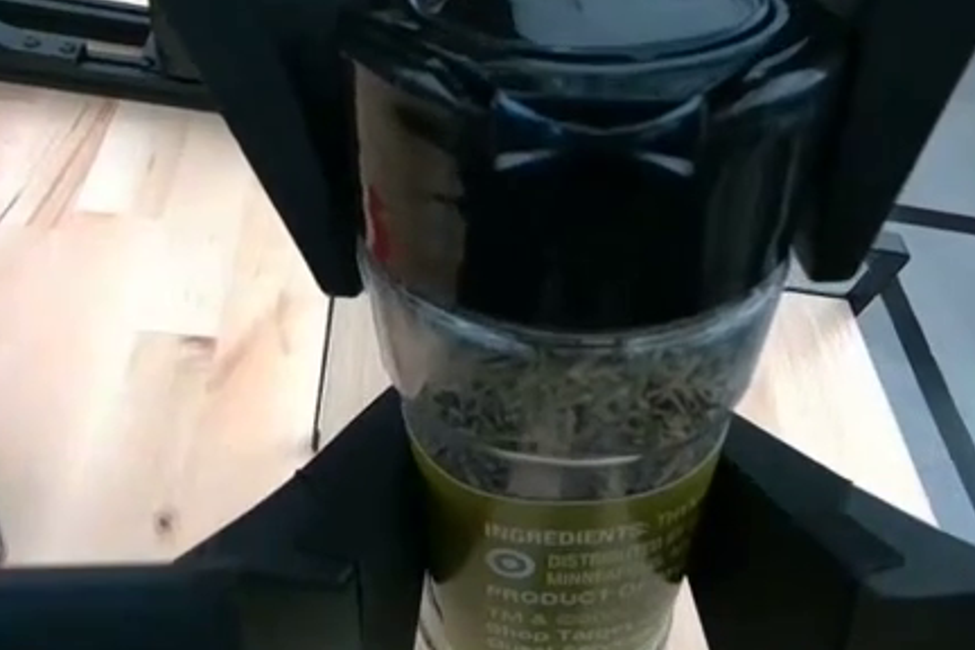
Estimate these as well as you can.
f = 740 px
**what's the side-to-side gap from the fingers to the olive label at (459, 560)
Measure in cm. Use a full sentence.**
To line the gripper up with the olive label at (459, 560), it needs to move 1.4 cm to the left.

